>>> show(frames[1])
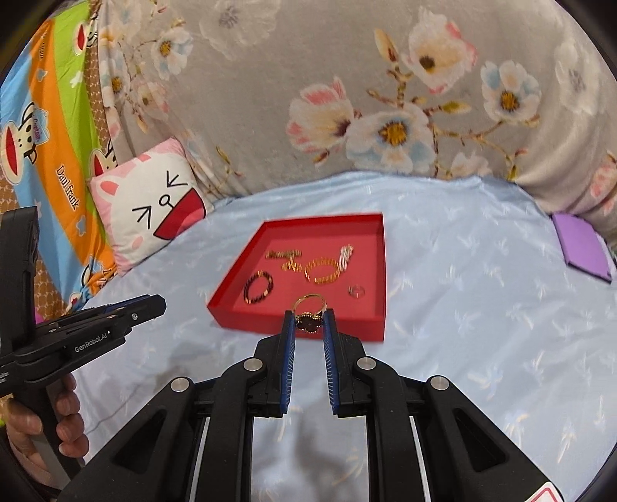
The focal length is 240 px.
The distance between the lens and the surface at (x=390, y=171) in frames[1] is 0.571 m.
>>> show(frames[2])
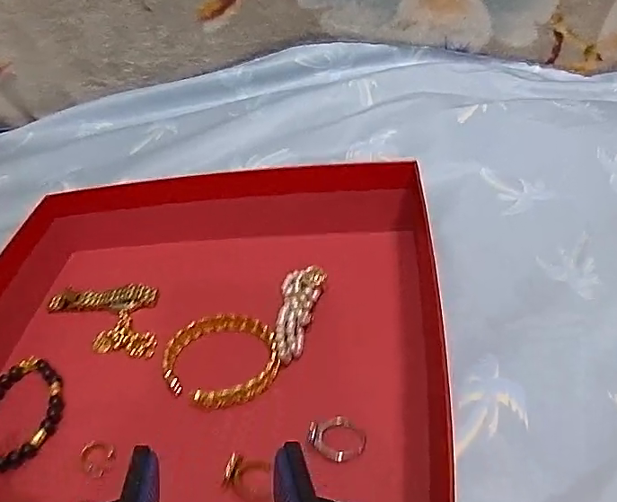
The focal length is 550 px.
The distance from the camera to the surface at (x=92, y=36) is 0.496 m.
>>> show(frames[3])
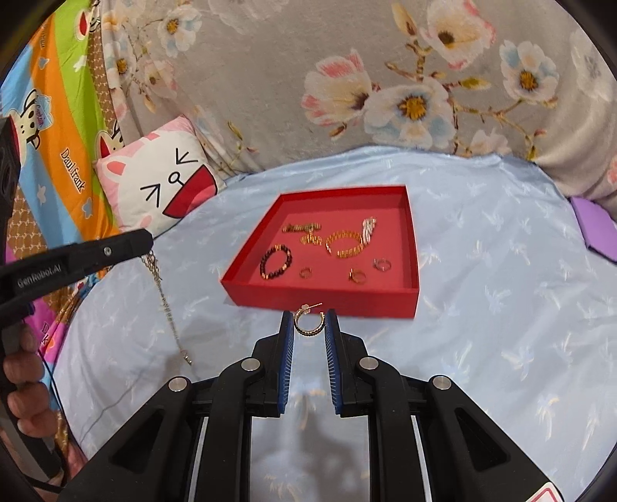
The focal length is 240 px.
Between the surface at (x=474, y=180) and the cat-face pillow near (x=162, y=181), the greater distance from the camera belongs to the cat-face pillow near (x=162, y=181).
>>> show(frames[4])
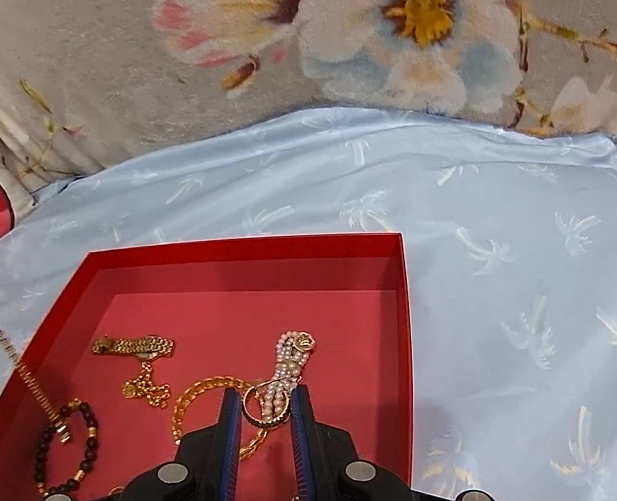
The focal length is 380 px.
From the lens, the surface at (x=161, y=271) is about 0.279 m away.
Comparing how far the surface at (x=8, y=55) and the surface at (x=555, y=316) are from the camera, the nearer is the surface at (x=555, y=316).
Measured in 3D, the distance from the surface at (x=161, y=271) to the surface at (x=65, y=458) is 0.158 m.
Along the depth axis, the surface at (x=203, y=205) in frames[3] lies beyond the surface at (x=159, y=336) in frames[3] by 0.313 m.
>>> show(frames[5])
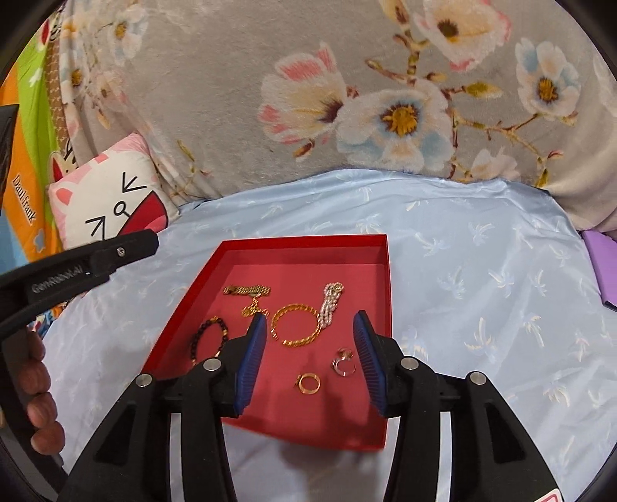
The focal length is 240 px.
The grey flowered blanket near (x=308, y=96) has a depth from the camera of 0.349 m.
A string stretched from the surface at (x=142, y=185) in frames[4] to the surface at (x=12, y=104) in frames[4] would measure 0.283 m.
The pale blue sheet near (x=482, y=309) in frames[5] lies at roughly 0.225 m from the camera.
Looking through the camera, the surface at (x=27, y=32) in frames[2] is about 0.488 m away.
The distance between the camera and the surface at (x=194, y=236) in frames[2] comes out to 0.357 m.
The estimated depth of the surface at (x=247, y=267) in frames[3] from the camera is 0.356 m.
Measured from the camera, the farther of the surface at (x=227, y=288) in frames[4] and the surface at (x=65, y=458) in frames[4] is the surface at (x=227, y=288) in frames[4].
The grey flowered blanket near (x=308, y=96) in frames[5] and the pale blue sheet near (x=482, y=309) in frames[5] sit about 0.419 m from each other.
